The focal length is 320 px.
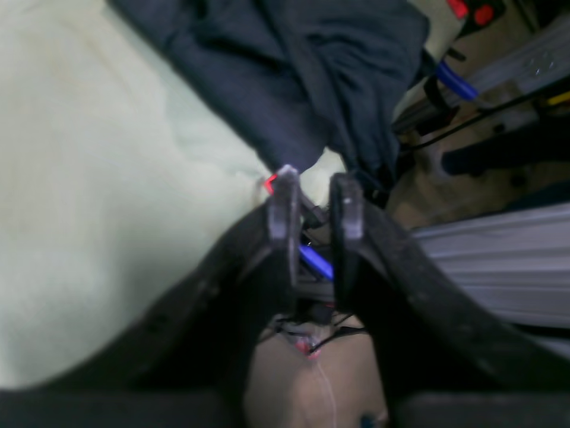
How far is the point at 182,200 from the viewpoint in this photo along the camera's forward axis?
21.3cm

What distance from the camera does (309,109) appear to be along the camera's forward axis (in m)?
0.230

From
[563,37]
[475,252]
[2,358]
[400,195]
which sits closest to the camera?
[2,358]

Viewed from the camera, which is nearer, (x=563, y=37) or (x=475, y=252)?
(x=475, y=252)

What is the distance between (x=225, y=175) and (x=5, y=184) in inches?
4.46

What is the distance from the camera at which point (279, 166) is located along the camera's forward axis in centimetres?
22.8

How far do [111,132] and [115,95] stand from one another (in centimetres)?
2.4

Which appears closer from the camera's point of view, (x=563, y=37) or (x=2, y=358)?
(x=2, y=358)

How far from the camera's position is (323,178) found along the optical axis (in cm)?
25.8

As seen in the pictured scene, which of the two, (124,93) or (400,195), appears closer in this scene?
(124,93)

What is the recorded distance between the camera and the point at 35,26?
7.65 inches

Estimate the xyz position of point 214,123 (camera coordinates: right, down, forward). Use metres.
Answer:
(-0.048, -0.062, 0.228)

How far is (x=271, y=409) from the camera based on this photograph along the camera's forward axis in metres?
0.956

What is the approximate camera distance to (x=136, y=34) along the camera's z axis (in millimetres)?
216

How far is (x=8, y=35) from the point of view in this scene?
189mm

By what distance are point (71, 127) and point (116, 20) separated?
0.076 metres

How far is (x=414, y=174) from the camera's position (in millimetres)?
1392

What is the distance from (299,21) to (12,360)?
286 millimetres

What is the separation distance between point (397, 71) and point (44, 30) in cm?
26.1

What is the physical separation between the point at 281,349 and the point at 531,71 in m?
1.018

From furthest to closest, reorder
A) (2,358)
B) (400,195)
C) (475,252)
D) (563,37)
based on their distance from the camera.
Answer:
1. (400,195)
2. (563,37)
3. (475,252)
4. (2,358)

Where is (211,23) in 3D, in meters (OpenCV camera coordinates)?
(-0.046, -0.120, 0.210)

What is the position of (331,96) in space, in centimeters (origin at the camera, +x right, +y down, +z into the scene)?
(3.7, -9.1, 24.9)
